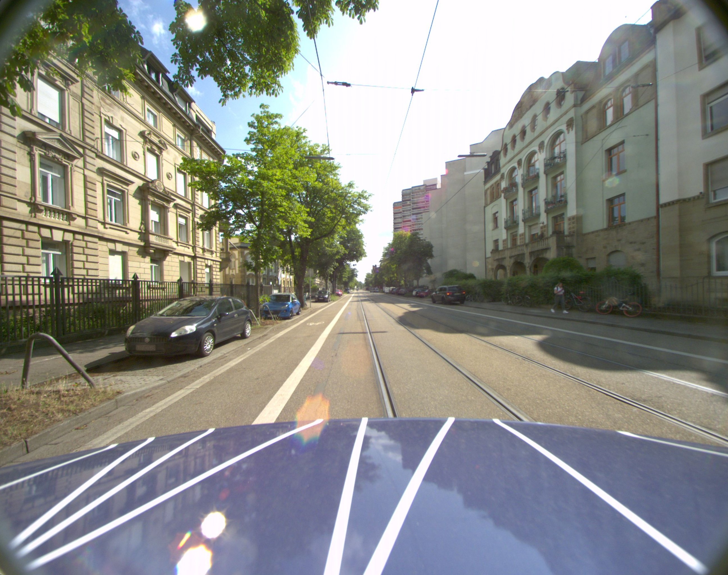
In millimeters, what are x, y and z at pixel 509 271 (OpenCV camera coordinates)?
(14681, -1964, 25992)

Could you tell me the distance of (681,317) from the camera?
930 centimetres

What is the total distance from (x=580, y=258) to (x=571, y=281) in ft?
24.7

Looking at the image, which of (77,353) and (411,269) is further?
(411,269)

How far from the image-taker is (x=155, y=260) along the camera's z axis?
1885 cm

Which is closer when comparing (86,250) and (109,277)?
(86,250)

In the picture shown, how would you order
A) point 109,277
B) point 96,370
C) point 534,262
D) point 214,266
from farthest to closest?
point 214,266 > point 534,262 > point 109,277 > point 96,370

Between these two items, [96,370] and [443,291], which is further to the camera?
[443,291]

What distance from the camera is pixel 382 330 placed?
9.87 metres

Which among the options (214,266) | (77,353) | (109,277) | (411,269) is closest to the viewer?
(77,353)

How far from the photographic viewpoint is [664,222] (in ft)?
46.8

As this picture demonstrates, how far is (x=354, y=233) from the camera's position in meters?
46.4

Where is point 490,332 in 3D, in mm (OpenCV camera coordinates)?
(4363, 1482, 8908)

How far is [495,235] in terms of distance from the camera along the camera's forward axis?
3228cm

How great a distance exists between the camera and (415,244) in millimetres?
47367

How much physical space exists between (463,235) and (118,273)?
47443mm

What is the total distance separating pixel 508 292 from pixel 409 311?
322 inches

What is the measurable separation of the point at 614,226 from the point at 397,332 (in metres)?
18.8

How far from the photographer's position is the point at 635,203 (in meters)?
16.0

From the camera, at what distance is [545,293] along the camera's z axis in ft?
50.7

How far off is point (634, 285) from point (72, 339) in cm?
2513

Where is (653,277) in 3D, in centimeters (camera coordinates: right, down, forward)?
(1697, -77, 1505)

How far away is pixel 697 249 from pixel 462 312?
11.9 meters
